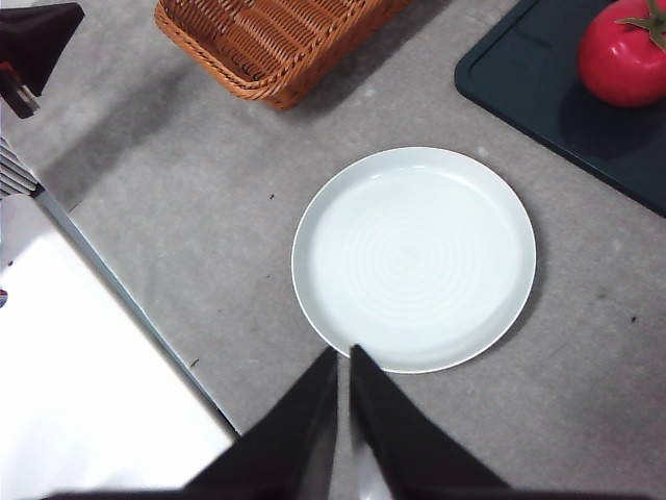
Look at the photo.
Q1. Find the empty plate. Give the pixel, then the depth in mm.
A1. (415,257), 372 mm

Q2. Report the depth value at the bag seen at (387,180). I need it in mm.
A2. Not found

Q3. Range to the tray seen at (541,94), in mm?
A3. 400 mm

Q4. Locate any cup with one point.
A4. Not visible

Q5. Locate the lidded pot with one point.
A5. No lidded pot visible

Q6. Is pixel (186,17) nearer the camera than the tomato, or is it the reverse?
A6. The tomato

